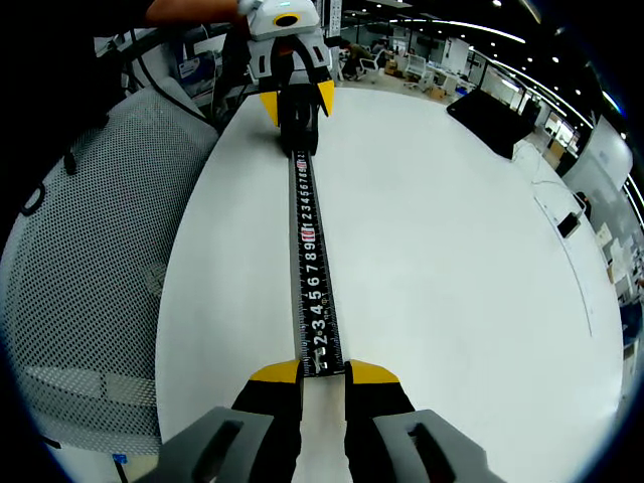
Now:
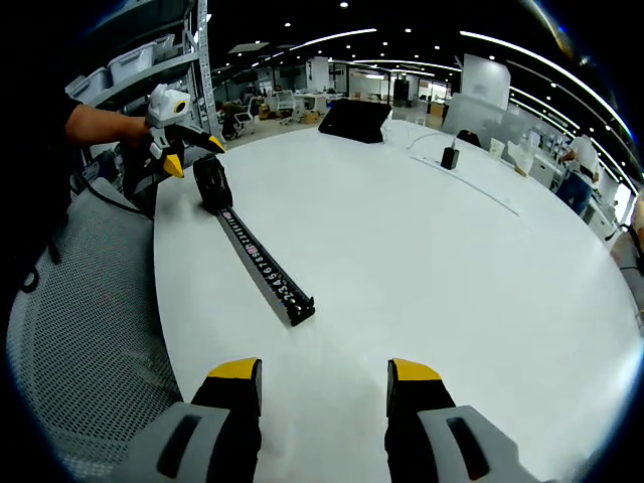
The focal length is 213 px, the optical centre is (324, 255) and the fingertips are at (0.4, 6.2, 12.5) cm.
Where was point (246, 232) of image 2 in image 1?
[312, 197]
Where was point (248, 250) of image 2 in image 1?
[302, 221]
